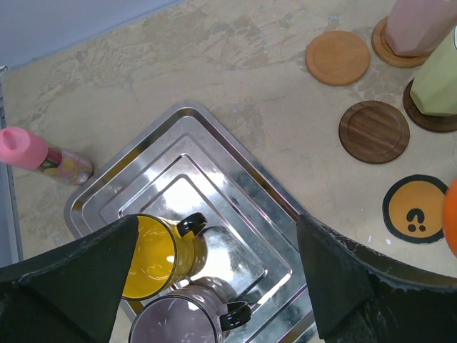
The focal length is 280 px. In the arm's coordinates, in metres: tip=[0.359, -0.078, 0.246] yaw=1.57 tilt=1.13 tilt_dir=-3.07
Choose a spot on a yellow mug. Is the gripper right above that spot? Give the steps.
Yellow mug: pixel (154, 258)
Going straight down, the gripper lands at: (251, 241)
Gap right in the image ≈ -0.128 m
Gap up in the image ≈ -0.020 m
Image right, in the arm's axes = (cos(yaw), sin(yaw)) = (cos(1.57), sin(1.57)) = (0.001, 1.000)
Image up, in the arm's axes = (-sin(yaw), cos(yaw)) = (-1.000, 0.001)
Move = gap right × image right + gap up × image up = -0.128 × (0.001, 1.000) + (-0.020) × (-1.000, 0.001) = (0.020, -0.128) m
Goal = tip + move = (0.359, -0.078) + (0.020, -0.128) = (0.379, -0.206) m
Length of the move = √(0.020² + (-0.128)²) = 0.130 m
Lined up (within 0.02 m)? 0.130 ≥ 0.02, so no
